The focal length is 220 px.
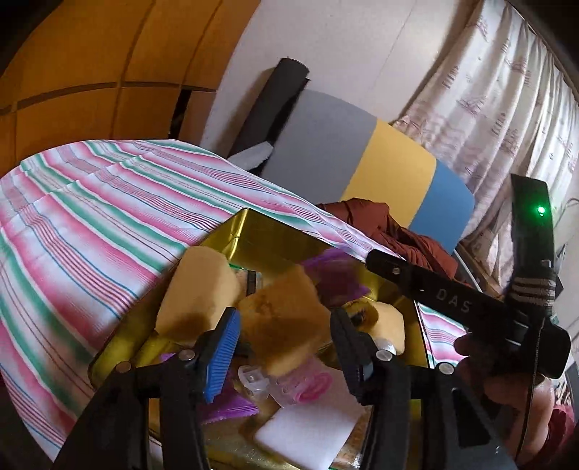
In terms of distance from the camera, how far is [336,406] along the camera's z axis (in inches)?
5.26

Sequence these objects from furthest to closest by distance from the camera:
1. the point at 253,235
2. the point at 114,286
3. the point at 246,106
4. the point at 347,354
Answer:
the point at 246,106 → the point at 253,235 → the point at 114,286 → the point at 347,354

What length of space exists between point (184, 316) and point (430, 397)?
5.83 inches

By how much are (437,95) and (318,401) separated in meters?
1.39

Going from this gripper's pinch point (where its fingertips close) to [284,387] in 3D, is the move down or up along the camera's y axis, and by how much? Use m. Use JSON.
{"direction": "down", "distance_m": 0.058}

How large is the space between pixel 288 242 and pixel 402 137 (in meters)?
0.95

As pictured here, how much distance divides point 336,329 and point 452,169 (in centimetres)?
143.1

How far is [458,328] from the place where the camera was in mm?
373

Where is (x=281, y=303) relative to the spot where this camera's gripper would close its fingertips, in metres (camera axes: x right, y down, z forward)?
(-0.002, 0.003, 0.030)

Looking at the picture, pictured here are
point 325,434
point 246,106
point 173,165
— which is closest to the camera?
point 325,434

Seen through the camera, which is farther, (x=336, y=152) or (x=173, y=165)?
(x=336, y=152)

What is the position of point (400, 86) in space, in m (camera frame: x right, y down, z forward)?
(0.635, -0.908, 0.835)

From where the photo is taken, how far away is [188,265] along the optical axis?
0.533 ft

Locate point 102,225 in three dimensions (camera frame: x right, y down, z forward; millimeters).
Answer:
(-235, -35, 216)

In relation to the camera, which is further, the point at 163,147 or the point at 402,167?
the point at 402,167

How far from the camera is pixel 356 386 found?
0.07 meters

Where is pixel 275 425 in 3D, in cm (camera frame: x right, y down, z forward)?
(-0.6, 12.0, 12.0)

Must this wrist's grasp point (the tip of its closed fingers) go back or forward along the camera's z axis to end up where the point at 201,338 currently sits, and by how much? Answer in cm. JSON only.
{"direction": "back", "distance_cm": 4.3}

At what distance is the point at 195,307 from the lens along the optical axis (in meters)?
0.14

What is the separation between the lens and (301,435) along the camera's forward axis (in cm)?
11.3

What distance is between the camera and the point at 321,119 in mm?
853

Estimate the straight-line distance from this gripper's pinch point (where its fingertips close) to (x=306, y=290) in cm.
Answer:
3.7

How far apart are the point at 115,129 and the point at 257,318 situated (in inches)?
30.72

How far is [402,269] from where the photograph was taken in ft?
0.43

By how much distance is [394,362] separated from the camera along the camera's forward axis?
2.70 inches

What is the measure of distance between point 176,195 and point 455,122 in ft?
4.55

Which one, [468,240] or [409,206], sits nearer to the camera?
[409,206]
